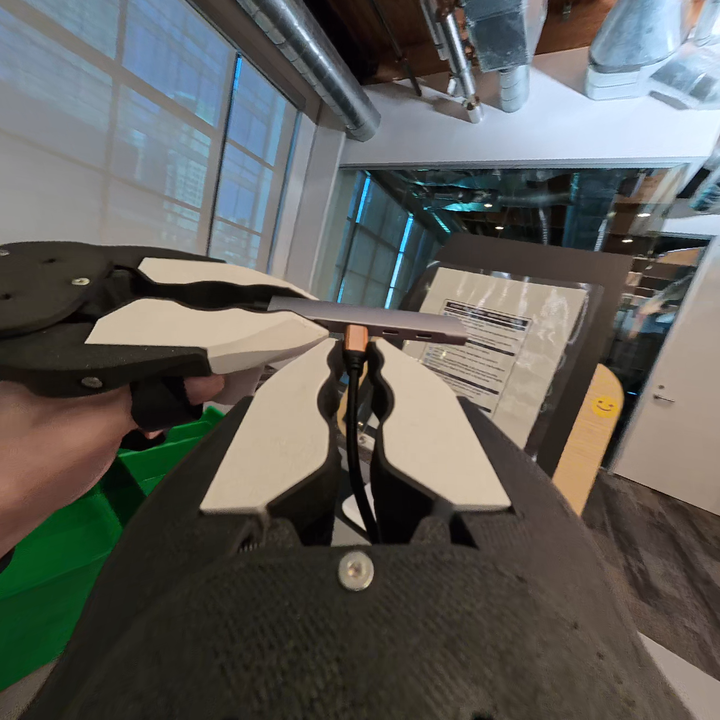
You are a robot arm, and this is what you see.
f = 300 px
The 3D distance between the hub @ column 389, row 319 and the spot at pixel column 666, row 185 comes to 3.26 m.
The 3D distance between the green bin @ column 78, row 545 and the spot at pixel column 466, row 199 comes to 4.72 m.
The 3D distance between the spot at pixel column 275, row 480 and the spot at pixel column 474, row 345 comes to 0.41 m.
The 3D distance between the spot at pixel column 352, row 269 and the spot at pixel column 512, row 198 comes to 2.35 m.
